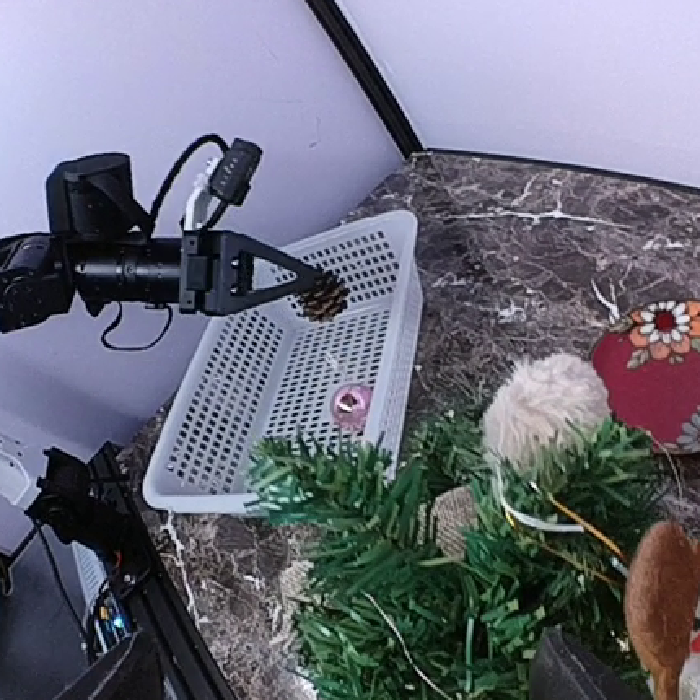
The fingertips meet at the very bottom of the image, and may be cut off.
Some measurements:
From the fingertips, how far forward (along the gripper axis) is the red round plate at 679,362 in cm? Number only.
32.2
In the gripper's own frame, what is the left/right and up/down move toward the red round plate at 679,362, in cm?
right: 28.2, down: 7.2
